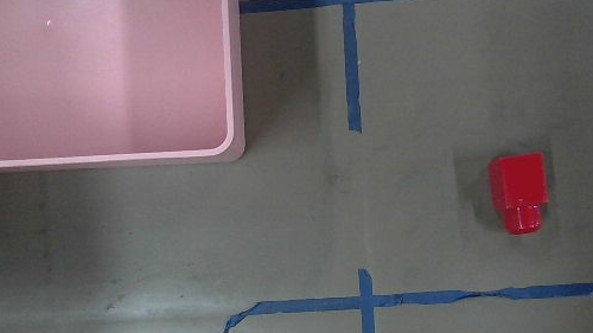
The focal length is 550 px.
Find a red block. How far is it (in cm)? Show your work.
Location: (517, 191)
Opposite edges: (515, 155), (524, 232)
Apparent size = sqrt((524 - 515)**2 + (232 - 155)**2) = 78 px
True size ~ 5.6 cm
Distance from the camera = focal length * true size / apparent size = 550 * 5.6 / 78 = 39.5 cm
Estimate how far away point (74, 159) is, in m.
0.349
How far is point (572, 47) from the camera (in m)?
0.424
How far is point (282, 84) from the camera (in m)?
0.434
